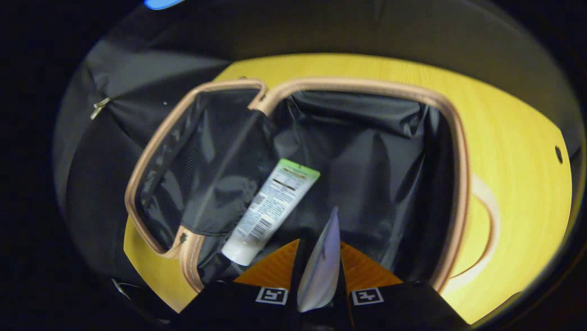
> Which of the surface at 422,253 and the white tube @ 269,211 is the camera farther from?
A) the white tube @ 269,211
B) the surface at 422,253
A
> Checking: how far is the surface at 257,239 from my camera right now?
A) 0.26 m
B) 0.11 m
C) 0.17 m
C
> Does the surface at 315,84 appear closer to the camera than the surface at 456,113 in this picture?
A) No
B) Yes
A
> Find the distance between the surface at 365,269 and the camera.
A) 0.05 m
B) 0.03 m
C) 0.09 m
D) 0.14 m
C
